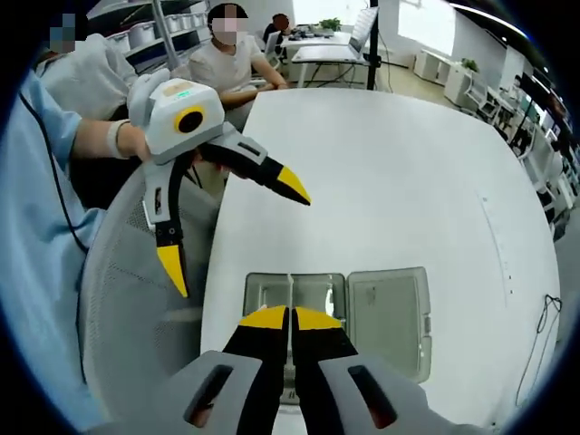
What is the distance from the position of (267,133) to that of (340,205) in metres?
0.258

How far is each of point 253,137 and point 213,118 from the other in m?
0.306

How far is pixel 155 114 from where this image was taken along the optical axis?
3.89 inches

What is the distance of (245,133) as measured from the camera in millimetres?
438

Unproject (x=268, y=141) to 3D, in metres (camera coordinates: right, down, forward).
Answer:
(-0.050, -0.183, 0.409)

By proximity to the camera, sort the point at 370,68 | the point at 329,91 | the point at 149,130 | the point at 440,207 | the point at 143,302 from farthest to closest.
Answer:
the point at 370,68
the point at 329,91
the point at 440,207
the point at 143,302
the point at 149,130

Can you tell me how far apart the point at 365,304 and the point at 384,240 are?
112mm

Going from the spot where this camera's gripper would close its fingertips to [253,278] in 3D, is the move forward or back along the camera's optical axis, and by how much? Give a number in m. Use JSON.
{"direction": "forward", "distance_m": 0.092}

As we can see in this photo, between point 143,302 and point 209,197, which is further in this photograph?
point 209,197

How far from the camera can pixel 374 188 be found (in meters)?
0.318

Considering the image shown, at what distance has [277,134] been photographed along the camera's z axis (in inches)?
16.49

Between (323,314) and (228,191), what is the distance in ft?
1.004

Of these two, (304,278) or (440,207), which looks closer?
(304,278)

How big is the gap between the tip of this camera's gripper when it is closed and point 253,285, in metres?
0.103

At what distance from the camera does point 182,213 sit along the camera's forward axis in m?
0.275

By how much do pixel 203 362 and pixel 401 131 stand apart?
552mm

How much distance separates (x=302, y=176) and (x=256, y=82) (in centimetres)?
111.1

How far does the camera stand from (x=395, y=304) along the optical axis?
0.199 m

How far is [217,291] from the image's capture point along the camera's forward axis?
0.844 ft

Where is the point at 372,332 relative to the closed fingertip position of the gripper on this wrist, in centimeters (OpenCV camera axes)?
(9.3, 6.9, 6.1)

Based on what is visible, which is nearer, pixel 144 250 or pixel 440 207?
pixel 144 250

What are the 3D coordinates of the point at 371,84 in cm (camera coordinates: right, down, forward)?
(37.0, -63.2, 65.8)

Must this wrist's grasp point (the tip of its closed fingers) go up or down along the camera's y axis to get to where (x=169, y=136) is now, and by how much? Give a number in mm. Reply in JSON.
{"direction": "up", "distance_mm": 131}

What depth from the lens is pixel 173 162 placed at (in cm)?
15.3

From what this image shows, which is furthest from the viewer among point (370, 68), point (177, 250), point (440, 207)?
point (370, 68)

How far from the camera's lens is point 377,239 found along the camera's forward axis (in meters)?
0.272

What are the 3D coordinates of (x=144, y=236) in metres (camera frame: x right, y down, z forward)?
(-0.219, 0.021, 0.227)
